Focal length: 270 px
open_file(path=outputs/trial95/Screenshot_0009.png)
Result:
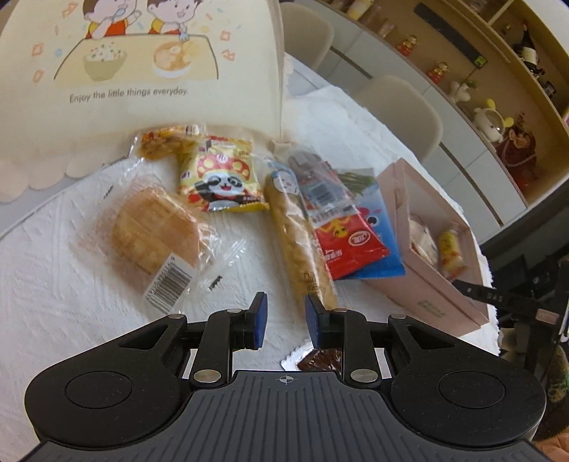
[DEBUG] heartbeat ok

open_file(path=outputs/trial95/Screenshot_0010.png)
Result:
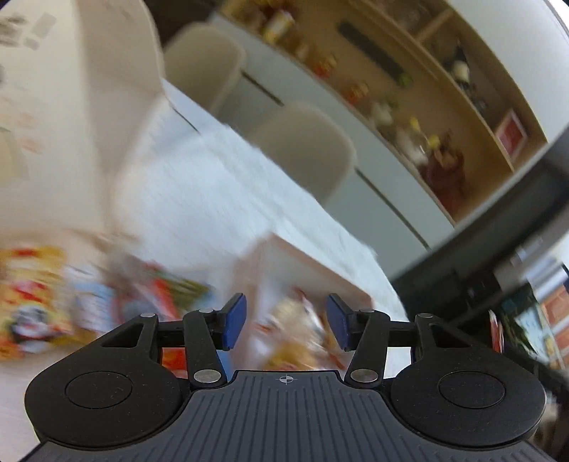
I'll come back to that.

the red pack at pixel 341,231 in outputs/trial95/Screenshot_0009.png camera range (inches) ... 9.9
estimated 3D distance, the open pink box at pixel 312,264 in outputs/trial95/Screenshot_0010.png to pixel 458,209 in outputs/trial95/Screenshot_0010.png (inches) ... 50.1
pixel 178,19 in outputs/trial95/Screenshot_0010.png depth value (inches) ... 39.4
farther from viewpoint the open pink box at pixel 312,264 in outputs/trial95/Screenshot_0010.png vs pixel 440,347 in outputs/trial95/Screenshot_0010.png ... open pink box at pixel 312,264 in outputs/trial95/Screenshot_0010.png
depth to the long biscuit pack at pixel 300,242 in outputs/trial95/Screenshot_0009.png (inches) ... 8.8
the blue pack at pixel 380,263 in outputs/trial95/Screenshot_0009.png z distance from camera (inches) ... 9.4
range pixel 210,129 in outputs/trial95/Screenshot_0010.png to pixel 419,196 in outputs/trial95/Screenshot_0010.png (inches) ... 42.1
